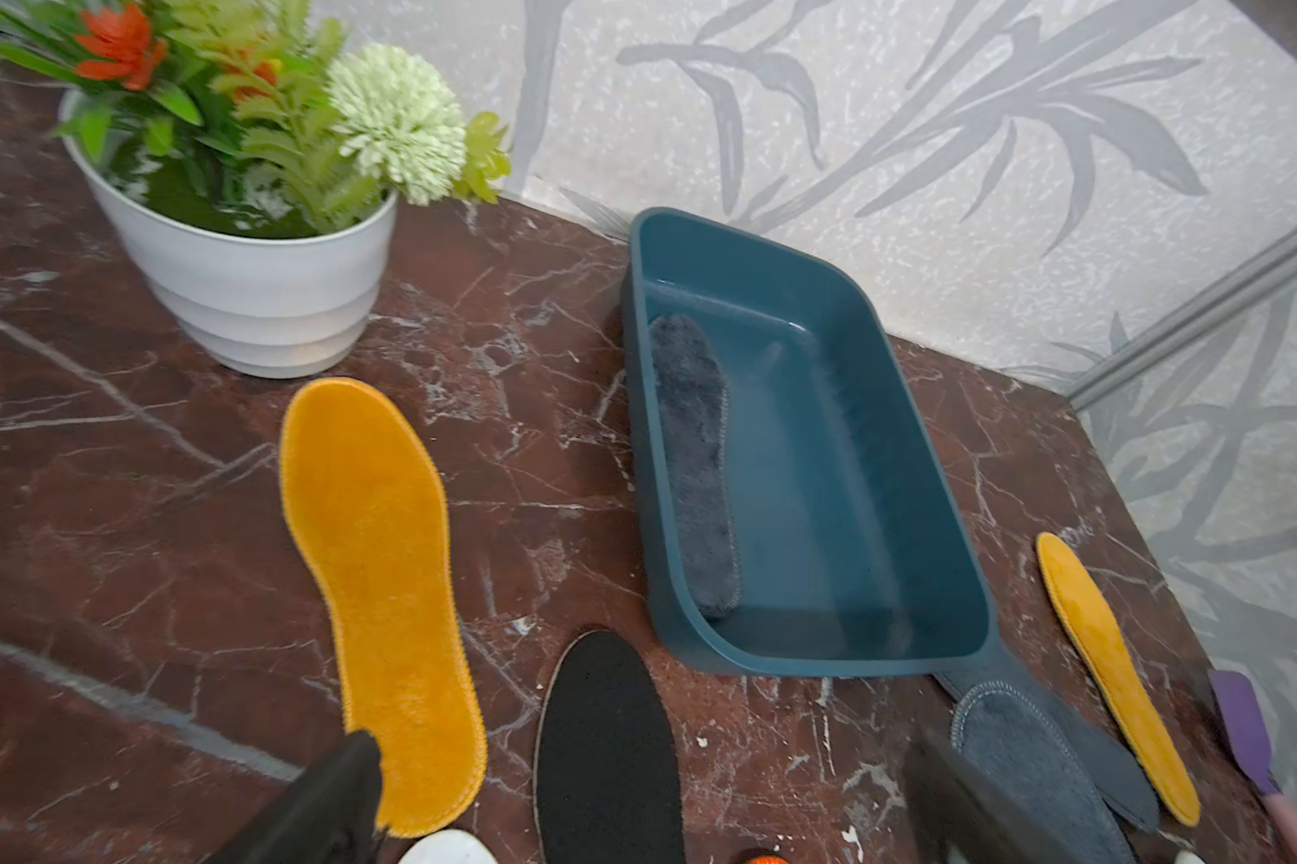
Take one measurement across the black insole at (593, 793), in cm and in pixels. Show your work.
Physical size ≈ 7.7 cm
Edge pixels: (534, 800), (679, 784)
Apparent size = √((679 − 534)² + (800 − 784)²) = 146 px
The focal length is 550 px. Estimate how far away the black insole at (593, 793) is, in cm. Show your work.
Distance = focal length × physical size / apparent size = 550 × 7.7 / 146 = 29.0 cm
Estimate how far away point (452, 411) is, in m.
0.363
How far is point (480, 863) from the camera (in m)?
0.249
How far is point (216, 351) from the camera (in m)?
0.298
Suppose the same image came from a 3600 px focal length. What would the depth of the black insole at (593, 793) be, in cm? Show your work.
Distance = focal length × physical size / apparent size = 3600 × 7.7 / 146 = 189.9 cm
